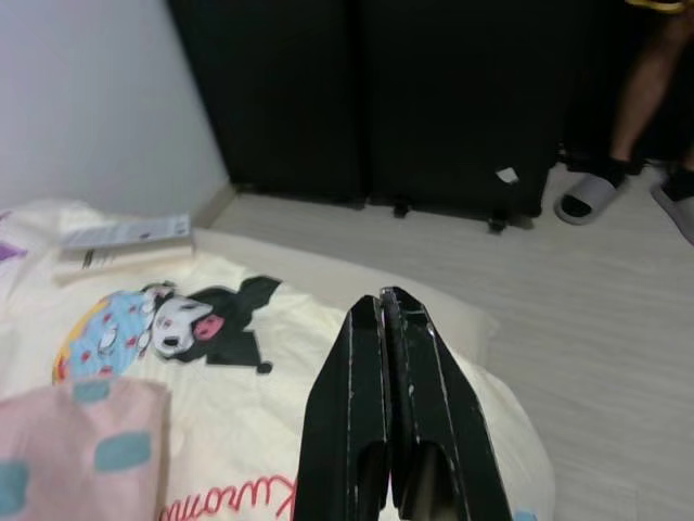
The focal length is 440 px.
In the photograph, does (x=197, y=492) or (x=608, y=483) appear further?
(x=608, y=483)

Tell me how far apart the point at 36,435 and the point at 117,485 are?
0.251ft

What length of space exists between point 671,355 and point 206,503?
98.5 cm

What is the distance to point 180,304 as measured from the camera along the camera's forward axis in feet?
1.86

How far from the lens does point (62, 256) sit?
2.165ft

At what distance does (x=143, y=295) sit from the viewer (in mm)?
585

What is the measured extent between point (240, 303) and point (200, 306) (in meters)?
0.05

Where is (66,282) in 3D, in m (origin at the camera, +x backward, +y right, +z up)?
(-0.630, -0.413, -0.029)

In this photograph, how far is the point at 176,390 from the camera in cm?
47.3

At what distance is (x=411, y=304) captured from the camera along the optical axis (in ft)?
0.30

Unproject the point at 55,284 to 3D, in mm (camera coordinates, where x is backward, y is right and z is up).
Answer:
(-628, -427, -32)

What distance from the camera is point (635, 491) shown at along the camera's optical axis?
31.74 inches

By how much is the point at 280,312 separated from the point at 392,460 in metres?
0.48

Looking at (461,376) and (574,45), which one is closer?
(461,376)

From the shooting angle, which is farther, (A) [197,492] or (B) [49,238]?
(B) [49,238]

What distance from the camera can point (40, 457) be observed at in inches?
13.66

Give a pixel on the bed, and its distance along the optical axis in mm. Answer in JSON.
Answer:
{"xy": [216, 411], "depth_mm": 447}

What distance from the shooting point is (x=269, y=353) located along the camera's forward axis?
0.49 meters
